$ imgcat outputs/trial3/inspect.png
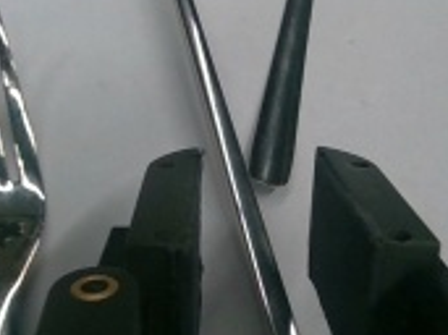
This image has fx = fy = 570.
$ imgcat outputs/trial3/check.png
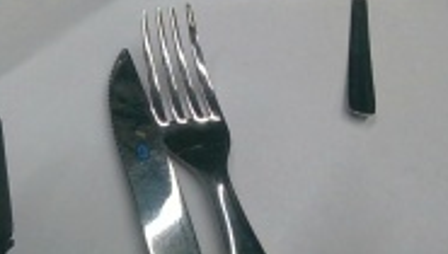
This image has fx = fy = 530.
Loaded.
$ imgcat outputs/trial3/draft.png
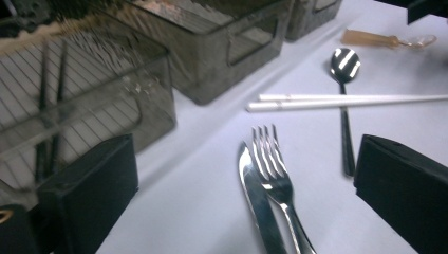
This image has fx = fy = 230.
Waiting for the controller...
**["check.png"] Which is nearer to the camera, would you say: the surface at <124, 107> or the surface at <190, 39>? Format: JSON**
{"result": "surface at <124, 107>"}

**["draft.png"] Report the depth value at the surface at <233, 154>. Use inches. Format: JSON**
{"result_in": 7.8}

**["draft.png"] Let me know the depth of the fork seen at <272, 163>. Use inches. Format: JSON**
{"result_in": 7.6}

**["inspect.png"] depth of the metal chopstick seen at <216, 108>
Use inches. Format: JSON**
{"result_in": 5.6}

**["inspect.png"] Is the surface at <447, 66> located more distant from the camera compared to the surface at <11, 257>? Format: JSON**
{"result": true}

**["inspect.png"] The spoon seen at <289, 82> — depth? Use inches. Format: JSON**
{"result_in": 5.9}

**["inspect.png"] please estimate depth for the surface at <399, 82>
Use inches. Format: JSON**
{"result_in": 6.4}

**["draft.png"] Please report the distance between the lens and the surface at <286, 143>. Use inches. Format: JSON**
{"result_in": 8.3}

